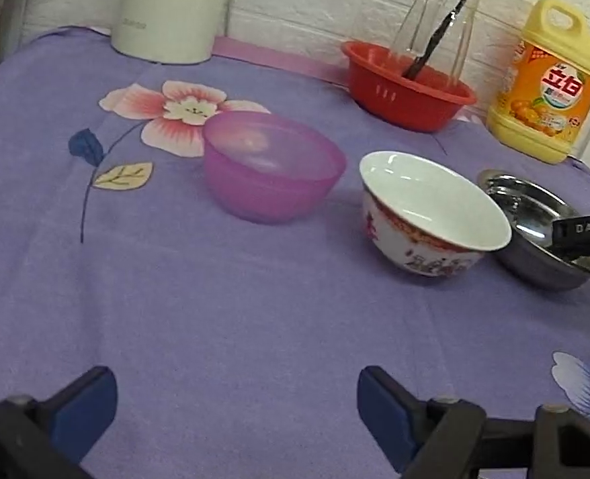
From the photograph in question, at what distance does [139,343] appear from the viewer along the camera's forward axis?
0.218 metres

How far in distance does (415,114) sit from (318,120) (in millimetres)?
127

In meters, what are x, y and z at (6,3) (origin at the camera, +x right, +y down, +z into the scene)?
(-0.402, -0.341, 0.567)

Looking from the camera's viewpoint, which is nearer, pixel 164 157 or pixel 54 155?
pixel 54 155

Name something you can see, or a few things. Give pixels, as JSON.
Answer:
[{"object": "steel bowl", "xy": [539, 237]}, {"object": "white patterned bowl", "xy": [432, 213]}, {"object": "translucent pink bowl", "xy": [274, 173]}]

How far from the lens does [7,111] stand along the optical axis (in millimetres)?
352

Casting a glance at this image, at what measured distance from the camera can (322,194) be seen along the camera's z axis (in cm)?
31.7

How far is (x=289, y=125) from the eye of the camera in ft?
1.207

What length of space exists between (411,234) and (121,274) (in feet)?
0.537

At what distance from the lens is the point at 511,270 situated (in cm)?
36.8

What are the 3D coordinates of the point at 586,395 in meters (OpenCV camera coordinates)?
(0.194, 0.100, 0.279)

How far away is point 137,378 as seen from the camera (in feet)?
0.666

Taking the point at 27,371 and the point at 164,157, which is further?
the point at 164,157

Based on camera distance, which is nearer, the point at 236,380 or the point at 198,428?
the point at 198,428

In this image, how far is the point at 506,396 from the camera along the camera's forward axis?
0.260m

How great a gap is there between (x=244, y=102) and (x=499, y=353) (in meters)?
0.342

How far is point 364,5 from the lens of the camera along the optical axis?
0.644 m

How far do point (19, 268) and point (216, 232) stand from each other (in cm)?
12.0
